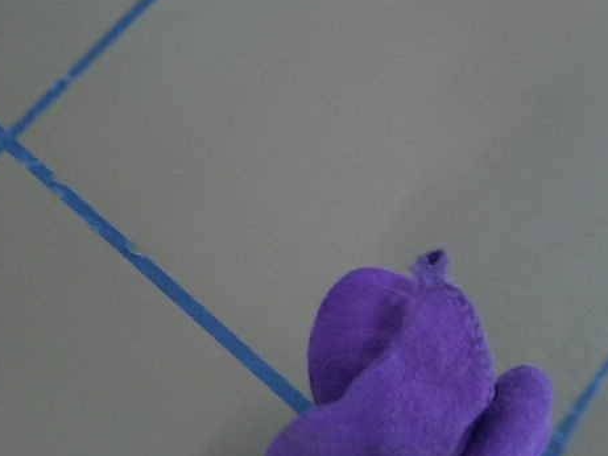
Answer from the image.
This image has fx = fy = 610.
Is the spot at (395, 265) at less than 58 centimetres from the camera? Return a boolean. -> true
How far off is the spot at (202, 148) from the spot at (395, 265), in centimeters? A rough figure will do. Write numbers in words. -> fifteen centimetres
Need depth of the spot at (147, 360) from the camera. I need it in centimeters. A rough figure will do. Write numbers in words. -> thirty-seven centimetres
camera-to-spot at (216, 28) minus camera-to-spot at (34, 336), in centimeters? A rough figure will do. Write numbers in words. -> seven centimetres
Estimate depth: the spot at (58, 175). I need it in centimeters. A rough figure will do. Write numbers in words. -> forty-three centimetres
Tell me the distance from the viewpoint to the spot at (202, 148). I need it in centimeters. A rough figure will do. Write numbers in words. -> forty-two centimetres
